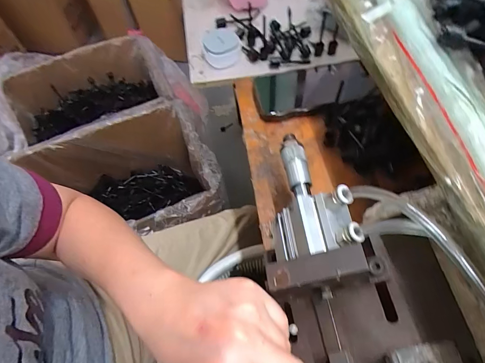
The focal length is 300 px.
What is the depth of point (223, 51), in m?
0.436
